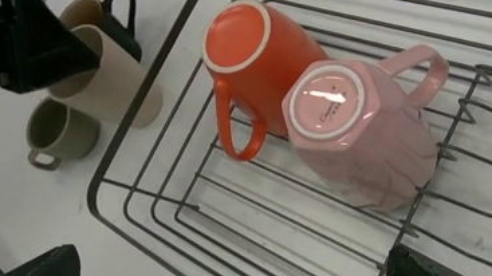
A tray lid slides in from the camera's right side. Which is hidden last: the orange cup at <258, 50> or the handle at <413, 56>?
The orange cup.
Someone meant to say 'the left one' of the orange cup at <258, 50> and the handle, as the camera sees them, but said 'the right one' by mistake. Which did they intend, the handle or the orange cup at <258, 50>?
The orange cup.
To push the pink cup at <355, 129> off the farther of the photo's left and right edges, which side of it do I poke, right or left?
Right.
